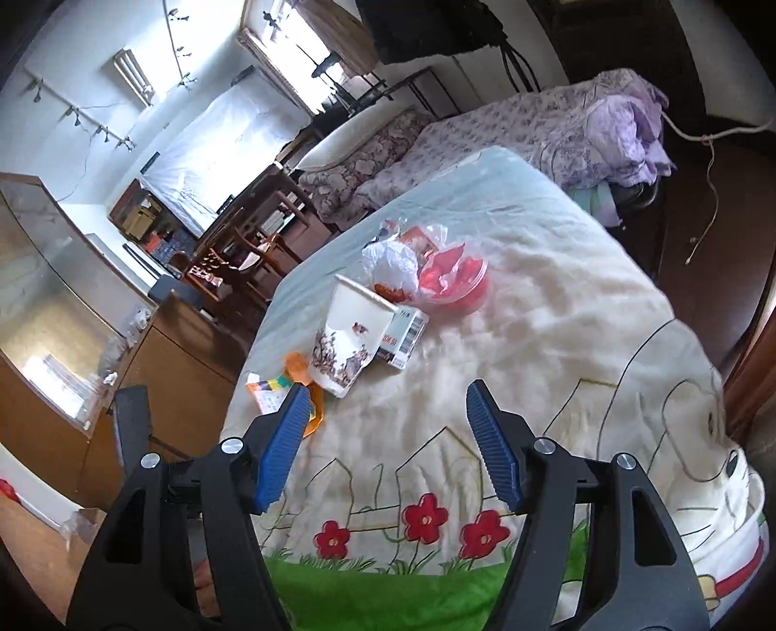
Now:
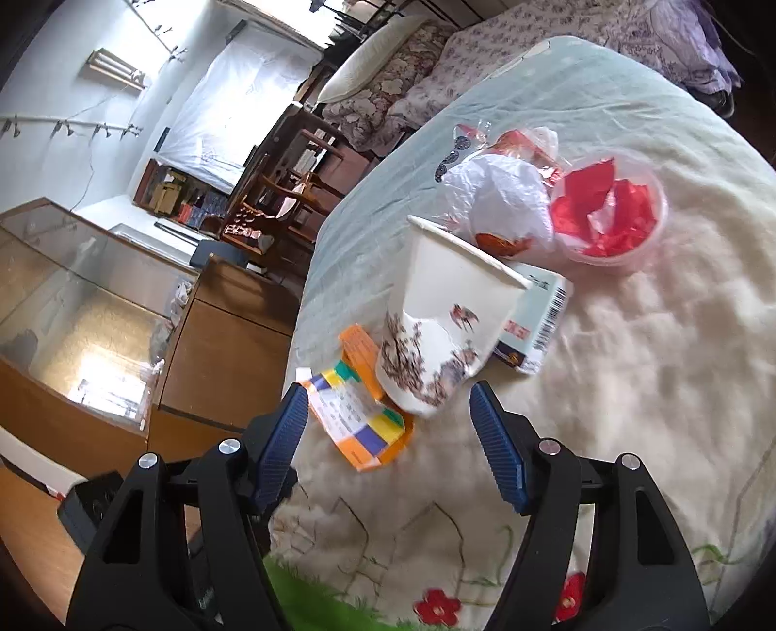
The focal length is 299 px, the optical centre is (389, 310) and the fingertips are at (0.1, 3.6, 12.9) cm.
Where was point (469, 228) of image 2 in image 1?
[371, 281]
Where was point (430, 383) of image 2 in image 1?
[339, 370]
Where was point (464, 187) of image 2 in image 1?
[372, 257]
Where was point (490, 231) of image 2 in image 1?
[381, 283]
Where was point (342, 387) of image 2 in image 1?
[279, 390]
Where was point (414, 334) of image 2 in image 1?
[331, 338]
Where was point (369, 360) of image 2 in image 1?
[304, 370]
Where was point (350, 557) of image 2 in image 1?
[271, 516]
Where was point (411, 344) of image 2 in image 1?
[329, 345]
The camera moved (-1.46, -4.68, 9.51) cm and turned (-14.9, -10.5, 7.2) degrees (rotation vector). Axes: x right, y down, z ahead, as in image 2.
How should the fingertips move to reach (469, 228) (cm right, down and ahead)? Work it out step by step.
Match in image 1: (371, 281)
Lens distortion: too large to triangulate
Depth by eye ≈ 12.3 cm
Right of the camera ≈ 3.5 cm
Down from the camera ≈ -3.5 cm
Offset = (right, down, depth) - fingertips = (3.5, -3.5, 12.3) - (0.1, 3.6, 12.9) = (3.4, -7.1, -0.6) cm
Is that point where the fingertips would close? no
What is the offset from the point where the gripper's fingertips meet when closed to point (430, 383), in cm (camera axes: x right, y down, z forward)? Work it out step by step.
Match in image 1: (339, 370)
Lens distortion: small
With the camera's turn undone = (339, 370) rotated by (14.9, 10.5, -7.2) degrees = (398, 293)
Parallax in y = 293 - 383 = -90 px
Pixels from centre = 293 - 310 = -17 px
Depth = (focal length × move down - pixels from centre × move ahead) / parallax = (299 × (-4.68) - (-17) × 9.51) / (-90) = (-1399.32 - (-161.67)) / (-90) = -1237.65 / (-90) = 13.8 cm
Right of the camera = (x - centre x) × depth / focal length = (430 - 389) × 13.8 / 299 = 1.9 cm
Down from the camera = (y - centre y) × depth / focal length = (383 - 310) × 13.8 / 299 = 3.4 cm
Offset = (right, down, depth) - fingertips = (1.9, 3.4, 13.8) - (0.1, 3.6, 12.9) = (1.8, -0.2, 0.9) cm
Is that point where the fingertips would close? maybe
